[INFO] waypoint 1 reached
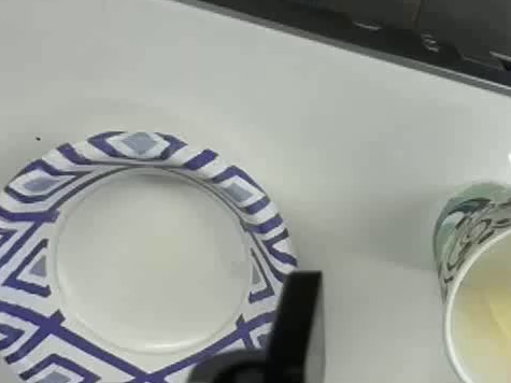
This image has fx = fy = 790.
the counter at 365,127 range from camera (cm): 40.3
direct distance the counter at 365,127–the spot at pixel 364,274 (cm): 8.1
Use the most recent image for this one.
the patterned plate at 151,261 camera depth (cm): 42.6
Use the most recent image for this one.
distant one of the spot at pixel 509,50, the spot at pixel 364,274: spot at pixel 509,50
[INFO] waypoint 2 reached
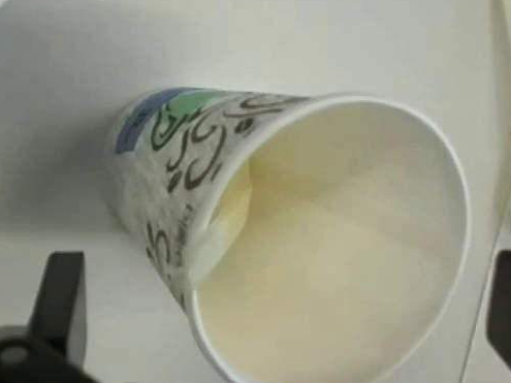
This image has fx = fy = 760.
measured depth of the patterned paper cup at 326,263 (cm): 25.1
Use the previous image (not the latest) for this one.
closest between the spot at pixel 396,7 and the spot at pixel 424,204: spot at pixel 424,204
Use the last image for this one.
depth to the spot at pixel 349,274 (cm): 24.4
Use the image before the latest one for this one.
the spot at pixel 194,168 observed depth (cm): 37.6
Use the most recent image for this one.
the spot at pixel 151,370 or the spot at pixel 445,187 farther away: spot at pixel 151,370
